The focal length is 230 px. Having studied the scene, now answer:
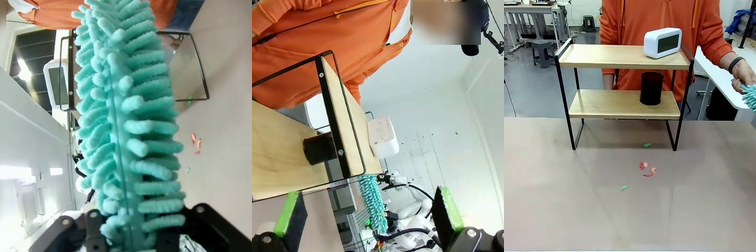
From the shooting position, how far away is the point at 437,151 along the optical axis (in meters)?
3.752

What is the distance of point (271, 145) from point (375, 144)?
0.260m

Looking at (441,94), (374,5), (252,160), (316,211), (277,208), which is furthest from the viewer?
(441,94)

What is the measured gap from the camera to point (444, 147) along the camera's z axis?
374.8 cm

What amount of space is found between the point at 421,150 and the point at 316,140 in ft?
10.798

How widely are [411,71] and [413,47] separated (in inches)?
22.50

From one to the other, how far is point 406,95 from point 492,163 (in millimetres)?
1870

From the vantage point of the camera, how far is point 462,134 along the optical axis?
3740mm

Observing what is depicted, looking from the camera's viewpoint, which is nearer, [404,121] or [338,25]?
[338,25]

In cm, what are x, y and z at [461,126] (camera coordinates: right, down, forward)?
(140.9, -0.4, 376.9)

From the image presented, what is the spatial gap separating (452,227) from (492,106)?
10.849 ft

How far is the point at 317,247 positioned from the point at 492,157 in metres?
3.397

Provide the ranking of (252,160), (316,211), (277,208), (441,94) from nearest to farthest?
(252,160)
(277,208)
(316,211)
(441,94)

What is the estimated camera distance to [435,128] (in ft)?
12.538

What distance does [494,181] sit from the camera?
3508 mm

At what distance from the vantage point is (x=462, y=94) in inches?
151.94

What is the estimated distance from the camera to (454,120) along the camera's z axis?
12.471 feet

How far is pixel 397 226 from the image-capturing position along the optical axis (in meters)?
1.034

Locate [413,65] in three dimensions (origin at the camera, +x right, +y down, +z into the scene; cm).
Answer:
(51.6, -85.3, 321.1)

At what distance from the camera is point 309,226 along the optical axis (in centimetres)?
82.0

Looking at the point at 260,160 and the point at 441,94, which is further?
the point at 441,94

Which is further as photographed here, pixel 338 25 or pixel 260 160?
pixel 338 25

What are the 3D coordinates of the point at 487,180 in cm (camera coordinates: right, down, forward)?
(183.6, 89.5, 354.3)
